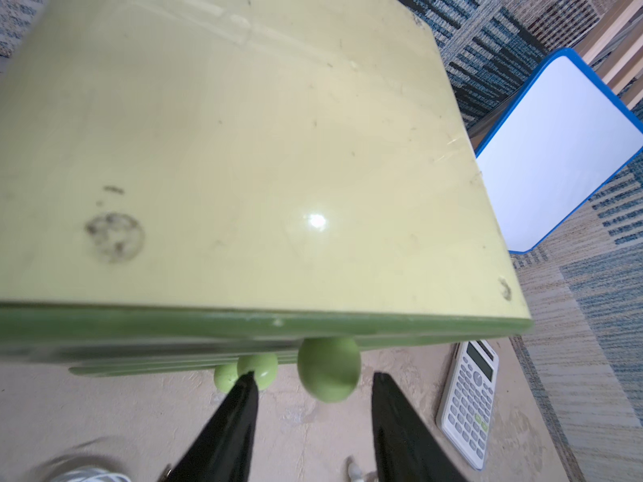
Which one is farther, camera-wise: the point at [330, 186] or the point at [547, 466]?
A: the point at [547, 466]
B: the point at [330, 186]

A

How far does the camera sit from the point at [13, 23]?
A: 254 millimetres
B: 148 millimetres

A

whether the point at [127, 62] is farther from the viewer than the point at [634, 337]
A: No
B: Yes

A

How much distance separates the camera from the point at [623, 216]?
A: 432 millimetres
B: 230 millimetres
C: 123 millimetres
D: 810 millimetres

A

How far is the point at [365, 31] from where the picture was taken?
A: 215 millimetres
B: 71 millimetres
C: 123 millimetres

C

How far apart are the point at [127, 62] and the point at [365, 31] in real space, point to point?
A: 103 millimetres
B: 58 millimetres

A

